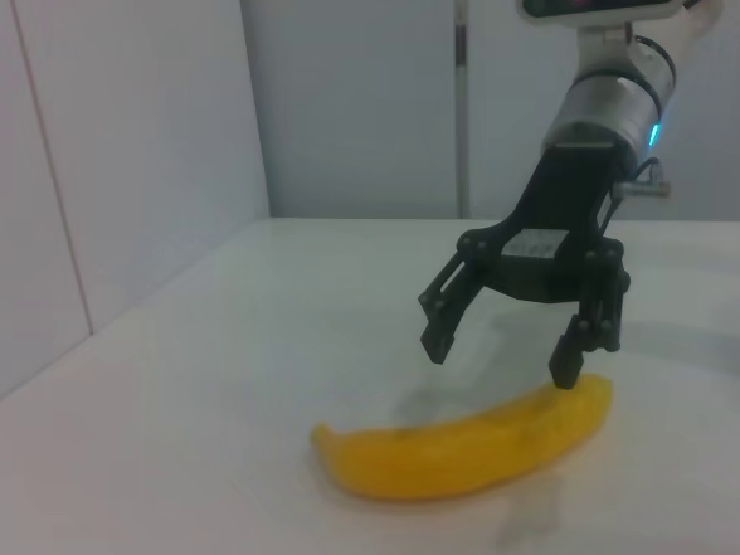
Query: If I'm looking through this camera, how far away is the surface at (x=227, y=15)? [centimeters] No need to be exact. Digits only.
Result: 84
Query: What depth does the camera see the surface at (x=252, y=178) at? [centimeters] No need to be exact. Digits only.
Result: 91
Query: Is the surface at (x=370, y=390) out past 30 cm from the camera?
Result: Yes
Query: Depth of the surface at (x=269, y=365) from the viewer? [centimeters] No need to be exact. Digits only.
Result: 57
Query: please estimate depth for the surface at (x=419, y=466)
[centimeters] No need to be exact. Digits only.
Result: 40
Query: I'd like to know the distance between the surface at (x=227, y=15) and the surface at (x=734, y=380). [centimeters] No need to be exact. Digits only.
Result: 63
